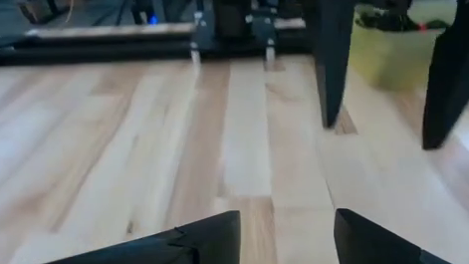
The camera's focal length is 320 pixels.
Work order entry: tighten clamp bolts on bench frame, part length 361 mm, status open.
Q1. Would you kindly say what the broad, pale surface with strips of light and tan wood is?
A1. It appears to be a wooden tabletop made of joined planks.

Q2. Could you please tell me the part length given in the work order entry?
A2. 361 mm

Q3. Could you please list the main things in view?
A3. Wooden surface, black gripper fingers, dark bar, yellow-green container, other blurry black parts

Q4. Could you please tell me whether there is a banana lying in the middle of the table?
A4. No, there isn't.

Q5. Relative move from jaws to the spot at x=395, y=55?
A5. 14.0 cm right, 5.2 cm up and 27.7 cm forward

